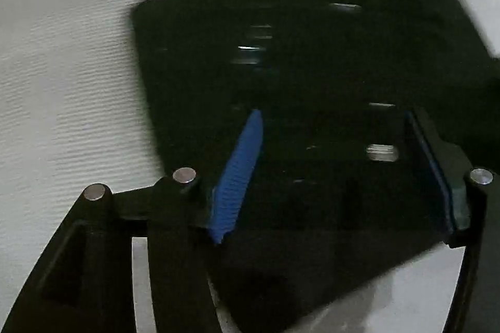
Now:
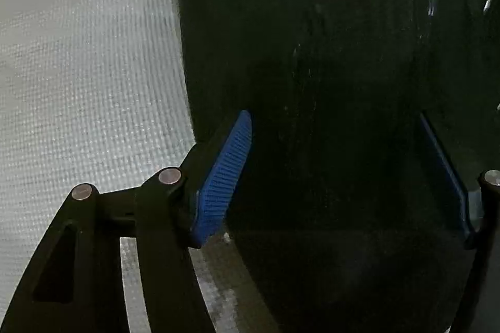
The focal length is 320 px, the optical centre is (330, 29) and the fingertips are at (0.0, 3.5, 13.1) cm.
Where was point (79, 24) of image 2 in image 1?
[81, 32]
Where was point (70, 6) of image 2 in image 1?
[75, 14]
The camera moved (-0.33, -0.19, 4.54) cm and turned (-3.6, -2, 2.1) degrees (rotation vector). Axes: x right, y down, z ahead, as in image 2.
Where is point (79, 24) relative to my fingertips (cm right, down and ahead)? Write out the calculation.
Same point in image 1: (81, 32)
Lens distortion: too large to triangulate
Estimated depth ≈ 15.6 cm
Right of the camera ≈ -15.9 cm
Down from the camera ≈ -0.3 cm
Offset = (right, down, depth) − fingertips = (-15.9, -0.3, 15.6) − (0.0, 3.5, 13.1) = (-15.9, -3.8, 2.5) cm
Between the fingers? no
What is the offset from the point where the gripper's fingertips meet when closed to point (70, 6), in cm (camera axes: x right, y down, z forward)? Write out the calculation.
Same point in image 1: (75, 14)
Lens distortion: too large to triangulate
Estimated depth ≈ 16.0 cm
Right of the camera ≈ -17.3 cm
Down from the camera ≈ -1.5 cm
Offset = (right, down, depth) − fingertips = (-17.3, -1.5, 16.0) − (0.0, 3.5, 13.1) = (-17.3, -5.0, 2.9) cm
Between the fingers? no
